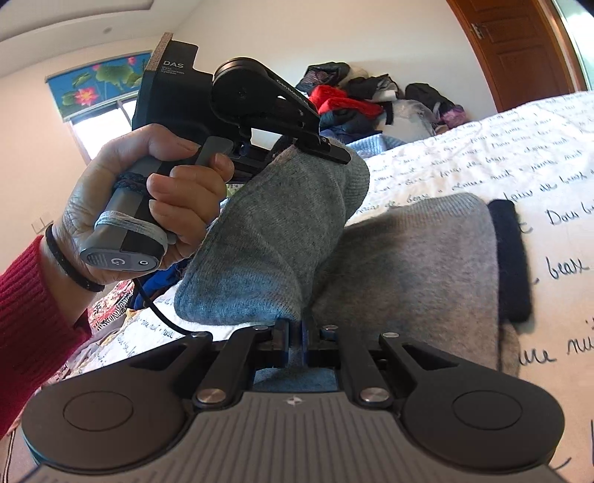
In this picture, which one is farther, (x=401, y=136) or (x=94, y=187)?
(x=401, y=136)

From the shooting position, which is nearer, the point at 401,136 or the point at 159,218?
the point at 159,218

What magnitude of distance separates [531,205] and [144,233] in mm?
330

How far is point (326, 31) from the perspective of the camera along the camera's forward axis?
1.91 meters

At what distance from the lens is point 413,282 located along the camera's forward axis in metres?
0.20

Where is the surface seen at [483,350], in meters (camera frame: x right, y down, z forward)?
(0.108, 0.059, 0.123)

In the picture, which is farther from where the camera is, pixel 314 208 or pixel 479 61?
pixel 479 61

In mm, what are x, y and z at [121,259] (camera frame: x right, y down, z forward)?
(-87, 6, 121)

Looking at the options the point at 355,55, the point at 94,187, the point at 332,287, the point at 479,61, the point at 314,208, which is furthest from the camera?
the point at 355,55

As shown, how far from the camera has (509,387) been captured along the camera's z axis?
4.7 centimetres

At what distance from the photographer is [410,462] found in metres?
0.03

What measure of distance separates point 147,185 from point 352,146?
1.01 m

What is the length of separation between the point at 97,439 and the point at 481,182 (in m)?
0.41

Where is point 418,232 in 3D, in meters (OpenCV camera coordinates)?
(0.126, -0.016, 0.260)

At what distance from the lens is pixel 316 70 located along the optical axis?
1804 mm

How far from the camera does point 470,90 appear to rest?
5.590 feet

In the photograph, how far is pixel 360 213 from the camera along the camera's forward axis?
409mm

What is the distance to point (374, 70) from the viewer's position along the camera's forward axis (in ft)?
6.48

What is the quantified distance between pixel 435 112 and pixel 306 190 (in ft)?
6.77

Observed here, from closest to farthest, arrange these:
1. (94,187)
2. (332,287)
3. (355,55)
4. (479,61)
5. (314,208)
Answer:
(94,187), (314,208), (332,287), (479,61), (355,55)

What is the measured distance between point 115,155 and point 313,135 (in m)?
0.15

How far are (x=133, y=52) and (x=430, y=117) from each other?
2.97 m

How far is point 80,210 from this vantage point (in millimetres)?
128
